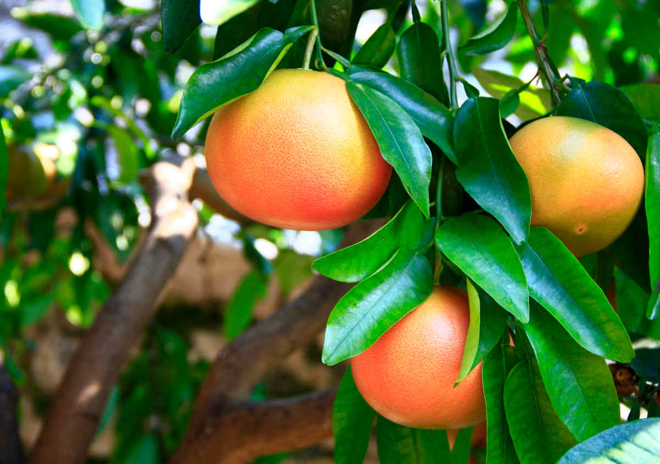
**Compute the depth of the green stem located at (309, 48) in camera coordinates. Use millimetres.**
About 665 millimetres

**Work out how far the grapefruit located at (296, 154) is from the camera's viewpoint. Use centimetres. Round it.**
About 61 centimetres

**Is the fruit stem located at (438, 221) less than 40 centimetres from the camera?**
No

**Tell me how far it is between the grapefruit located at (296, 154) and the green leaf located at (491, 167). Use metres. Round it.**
About 0.13 metres

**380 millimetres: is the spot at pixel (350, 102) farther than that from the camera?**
Yes

